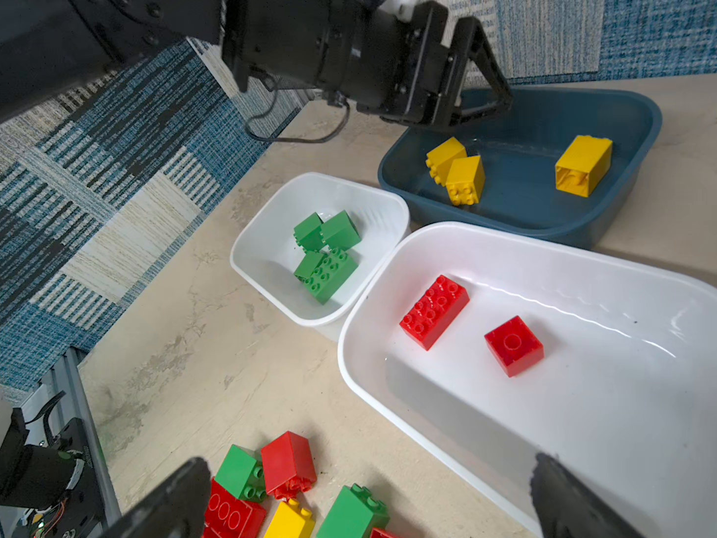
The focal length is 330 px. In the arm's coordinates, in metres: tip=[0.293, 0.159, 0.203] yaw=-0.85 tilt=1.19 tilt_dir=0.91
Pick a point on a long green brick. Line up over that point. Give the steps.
Long green brick: pixel (358, 514)
Where the gripper would land: (484, 536)
Gap right in the picture: about -0.083 m
Gap up in the picture: about 0.014 m
Picture right, in the arm's axes = (cos(yaw), sin(yaw)) = (cos(-0.85), sin(-0.85)) = (0.660, -0.751)
Picture up, in the arm's axes = (-sin(yaw), cos(yaw)) = (0.751, 0.660)
Move = gap right * picture right + gap up * picture up = -0.083 * (0.660, -0.751) + 0.014 * (0.751, 0.660) = (-0.044, 0.072) m
New position = tip + move = (0.293, 0.159) + (-0.044, 0.072) = (0.249, 0.231) m
Length of the move = sqrt((-0.044)^2 + 0.072^2) = 0.084 m
Lined up before moving (within 0.02 m)? 0.084 >= 0.02, so no
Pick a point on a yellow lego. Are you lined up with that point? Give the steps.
Yellow lego: pixel (581, 167)
Where the gripper would land: (484, 536)
Gap right in the picture: about 0.151 m
Gap up in the picture: about 0.254 m
Picture right, in the arm's axes = (cos(yaw), sin(yaw)) = (cos(-0.85), sin(-0.85)) = (0.660, -0.751)
Picture up, in the arm's axes = (-sin(yaw), cos(yaw)) = (0.751, 0.660)
Move = gap right * picture right + gap up * picture up = 0.151 * (0.660, -0.751) + 0.254 * (0.751, 0.660) = (0.290, 0.054) m
New position = tip + move = (0.293, 0.159) + (0.290, 0.054) = (0.583, 0.213) m
Length of the move = sqrt(0.290^2 + 0.054^2) = 0.295 m
Lined up (within 0.02 m)? 0.295 >= 0.02, so no
